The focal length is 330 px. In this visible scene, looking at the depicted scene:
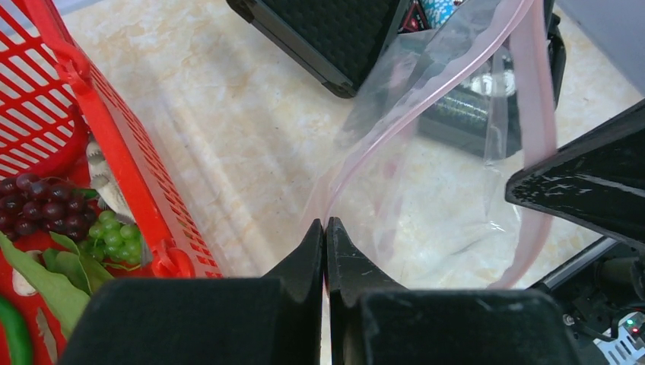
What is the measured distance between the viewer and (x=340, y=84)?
0.419 m

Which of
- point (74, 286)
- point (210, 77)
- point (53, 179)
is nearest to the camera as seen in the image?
point (74, 286)

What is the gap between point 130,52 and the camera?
1.647ft

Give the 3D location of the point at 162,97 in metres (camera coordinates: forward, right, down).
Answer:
(0.482, -0.245, -0.125)

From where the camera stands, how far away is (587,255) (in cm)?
42.9

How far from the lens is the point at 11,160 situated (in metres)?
0.411

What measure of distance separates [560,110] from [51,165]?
0.718 meters

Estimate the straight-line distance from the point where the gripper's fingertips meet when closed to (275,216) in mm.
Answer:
300

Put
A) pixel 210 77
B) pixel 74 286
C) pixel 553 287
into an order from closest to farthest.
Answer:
pixel 74 286 < pixel 553 287 < pixel 210 77

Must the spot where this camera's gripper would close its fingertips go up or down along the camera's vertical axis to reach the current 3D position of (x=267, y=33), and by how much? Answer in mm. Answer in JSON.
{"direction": "up", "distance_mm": 190}

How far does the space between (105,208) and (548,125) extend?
448mm

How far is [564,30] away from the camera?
54.1 centimetres

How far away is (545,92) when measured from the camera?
14.9cm

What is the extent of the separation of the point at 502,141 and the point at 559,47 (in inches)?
7.76

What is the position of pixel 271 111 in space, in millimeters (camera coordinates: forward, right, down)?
(482, -82, -104)

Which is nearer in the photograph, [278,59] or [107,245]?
[107,245]

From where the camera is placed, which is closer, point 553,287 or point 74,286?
point 74,286

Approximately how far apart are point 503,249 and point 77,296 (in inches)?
19.68

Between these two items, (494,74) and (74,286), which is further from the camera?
(494,74)

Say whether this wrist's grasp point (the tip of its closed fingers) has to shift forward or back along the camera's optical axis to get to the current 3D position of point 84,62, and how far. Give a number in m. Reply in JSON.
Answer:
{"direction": "forward", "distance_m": 0.076}

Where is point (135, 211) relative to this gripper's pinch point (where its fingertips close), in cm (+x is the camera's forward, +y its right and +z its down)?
(5.3, -12.0, -0.1)

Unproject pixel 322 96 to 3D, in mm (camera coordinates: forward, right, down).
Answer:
(491, -8, -129)

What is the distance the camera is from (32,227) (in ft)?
1.190

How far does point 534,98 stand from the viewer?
152 mm

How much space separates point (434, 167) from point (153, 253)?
0.380m

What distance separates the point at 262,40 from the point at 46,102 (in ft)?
0.966

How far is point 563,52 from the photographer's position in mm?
505
